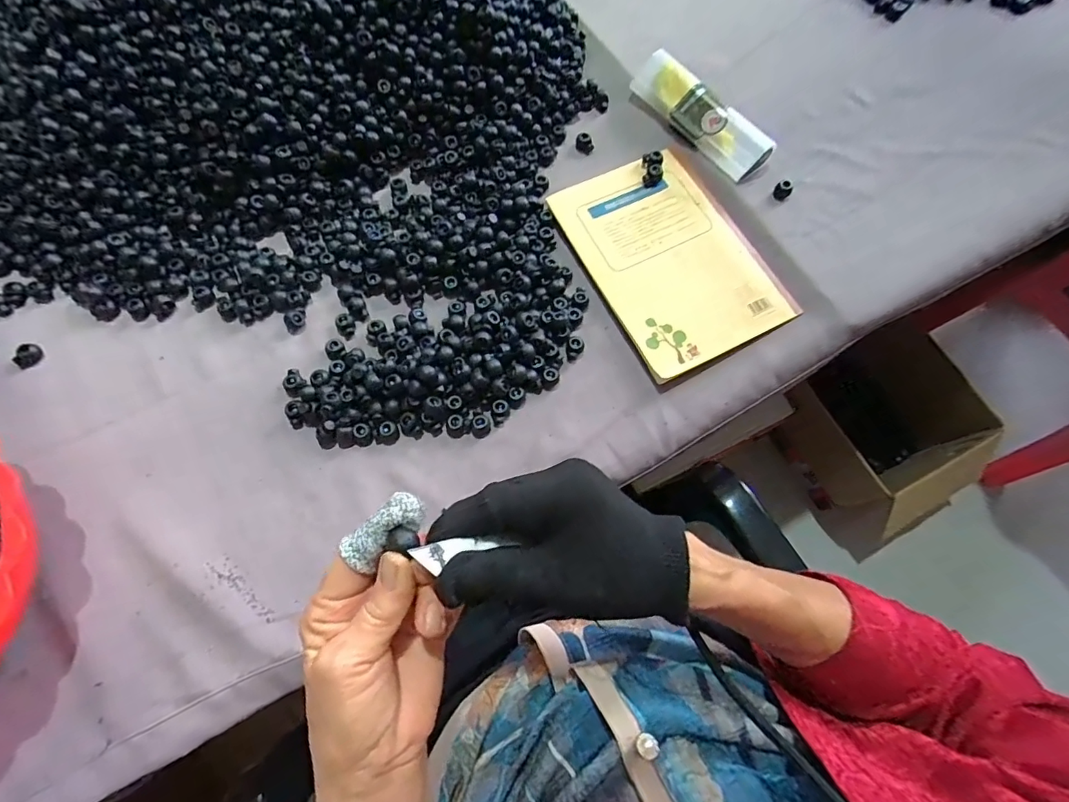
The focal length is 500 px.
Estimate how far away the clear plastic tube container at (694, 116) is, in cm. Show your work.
Opposite edges: (643, 64), (761, 165)
True size ≈ 14.8 cm
Apparent size = √((761 - 643)² + (165 - 64)²) = 155 px
Depth = focal length × true size / apparent size = 500 × 14.8 / 155 = 47.7 cm
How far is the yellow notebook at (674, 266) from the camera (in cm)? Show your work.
Opposite edges: (616, 168), (731, 350)
True size ≈ 19.3 cm
Apparent size = √((731 - 616)² + (350 - 168)²) = 215 px
Depth = focal length × true size / apparent size = 500 × 19.3 / 215 = 44.9 cm
